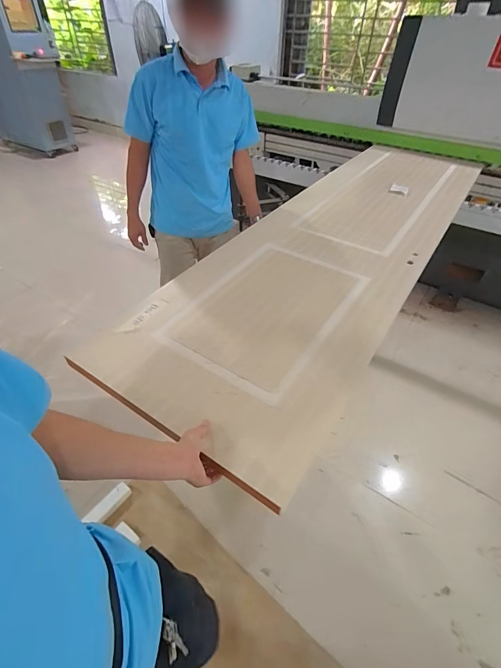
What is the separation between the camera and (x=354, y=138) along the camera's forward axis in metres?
2.159

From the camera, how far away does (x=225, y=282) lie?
3.526ft

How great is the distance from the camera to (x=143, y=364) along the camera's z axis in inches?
32.68

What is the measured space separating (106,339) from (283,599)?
1.098 metres

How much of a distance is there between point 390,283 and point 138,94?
3.685 ft

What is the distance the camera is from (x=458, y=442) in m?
1.572

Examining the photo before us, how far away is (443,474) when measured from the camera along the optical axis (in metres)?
1.484

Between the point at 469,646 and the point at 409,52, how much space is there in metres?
2.585

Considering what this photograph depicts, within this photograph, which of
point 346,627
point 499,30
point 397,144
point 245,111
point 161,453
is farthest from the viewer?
point 397,144

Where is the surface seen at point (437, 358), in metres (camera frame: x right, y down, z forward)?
(1.088, 0.142, 1.980)

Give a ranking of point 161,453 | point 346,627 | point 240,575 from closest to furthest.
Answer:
point 161,453
point 346,627
point 240,575

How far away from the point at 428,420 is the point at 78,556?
1.684 m

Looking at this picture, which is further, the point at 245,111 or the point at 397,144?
the point at 397,144

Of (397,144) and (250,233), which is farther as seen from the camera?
(397,144)

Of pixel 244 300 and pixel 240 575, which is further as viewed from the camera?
pixel 240 575

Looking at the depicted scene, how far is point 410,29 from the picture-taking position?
5.752 feet

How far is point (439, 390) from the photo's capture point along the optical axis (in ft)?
5.914

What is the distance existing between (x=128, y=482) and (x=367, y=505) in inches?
40.10

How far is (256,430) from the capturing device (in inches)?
27.05

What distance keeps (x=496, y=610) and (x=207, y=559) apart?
3.323ft

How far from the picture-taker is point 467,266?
219.3 centimetres

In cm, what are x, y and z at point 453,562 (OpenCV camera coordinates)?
(75.1, 84.7, 125.4)

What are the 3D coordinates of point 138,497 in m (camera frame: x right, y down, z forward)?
(-0.475, 0.691, 1.423)
